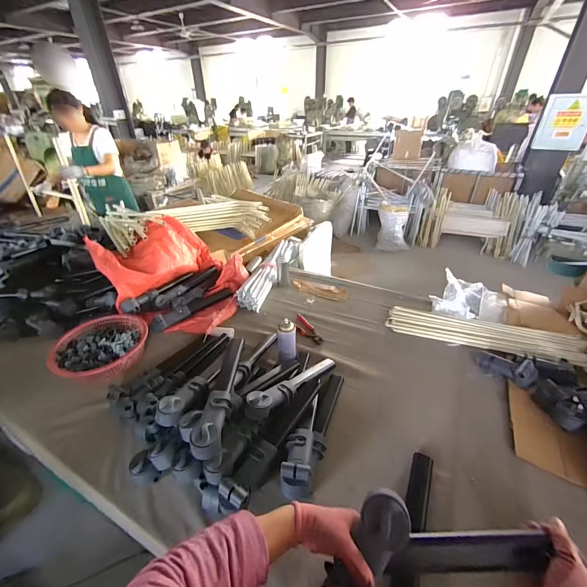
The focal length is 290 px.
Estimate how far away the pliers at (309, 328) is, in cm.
119.3
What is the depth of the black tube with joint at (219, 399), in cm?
78.9
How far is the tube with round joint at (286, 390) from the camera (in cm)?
89.4
